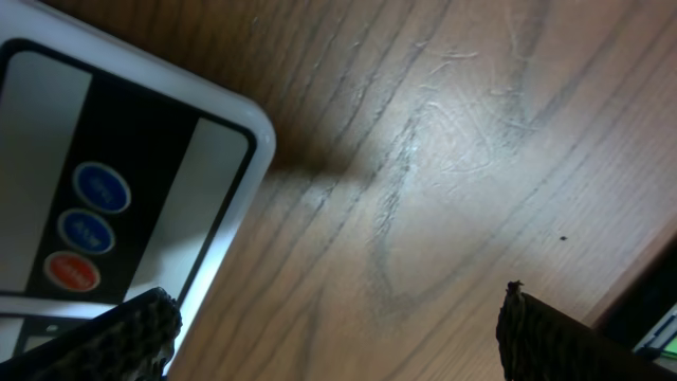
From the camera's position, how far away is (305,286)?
0.473ft

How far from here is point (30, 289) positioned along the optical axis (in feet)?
0.303

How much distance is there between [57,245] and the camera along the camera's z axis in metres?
0.090

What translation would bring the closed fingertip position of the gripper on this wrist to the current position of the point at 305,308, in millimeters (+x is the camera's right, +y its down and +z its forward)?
(-15, 17, 54)

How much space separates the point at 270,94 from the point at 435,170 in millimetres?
70

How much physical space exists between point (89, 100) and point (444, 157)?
0.375ft

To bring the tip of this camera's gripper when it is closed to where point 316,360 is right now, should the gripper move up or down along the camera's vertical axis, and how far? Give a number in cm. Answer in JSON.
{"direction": "down", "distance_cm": 4.8}

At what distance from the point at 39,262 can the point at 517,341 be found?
0.421ft

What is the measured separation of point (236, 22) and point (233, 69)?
0.50 inches

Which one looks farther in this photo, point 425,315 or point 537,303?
point 425,315

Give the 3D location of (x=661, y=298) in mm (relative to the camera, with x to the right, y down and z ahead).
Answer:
(195, 66, 207)

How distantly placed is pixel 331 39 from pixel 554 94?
0.095 metres

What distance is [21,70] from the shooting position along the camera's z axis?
71 mm

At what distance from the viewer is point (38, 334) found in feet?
0.326

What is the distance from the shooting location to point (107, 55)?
2.97 inches

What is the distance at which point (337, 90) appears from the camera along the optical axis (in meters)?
0.113

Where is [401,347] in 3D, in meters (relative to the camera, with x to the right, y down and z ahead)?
(0.032, 0.082, 0.179)

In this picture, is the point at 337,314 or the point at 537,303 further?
the point at 337,314

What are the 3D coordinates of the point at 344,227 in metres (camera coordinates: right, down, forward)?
(0.001, 0.014, 0.137)

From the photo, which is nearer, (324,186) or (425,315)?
(324,186)

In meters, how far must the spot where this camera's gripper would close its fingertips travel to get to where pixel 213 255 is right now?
0.044

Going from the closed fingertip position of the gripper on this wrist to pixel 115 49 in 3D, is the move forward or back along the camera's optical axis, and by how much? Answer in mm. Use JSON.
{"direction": "back", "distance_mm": 19}

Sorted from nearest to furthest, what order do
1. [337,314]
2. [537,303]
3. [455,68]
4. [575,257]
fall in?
1. [537,303]
2. [455,68]
3. [337,314]
4. [575,257]

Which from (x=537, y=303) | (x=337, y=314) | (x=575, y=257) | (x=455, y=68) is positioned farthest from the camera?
(x=575, y=257)

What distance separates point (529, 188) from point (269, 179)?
0.382ft

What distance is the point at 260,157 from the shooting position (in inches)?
3.91

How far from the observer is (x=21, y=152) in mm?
77
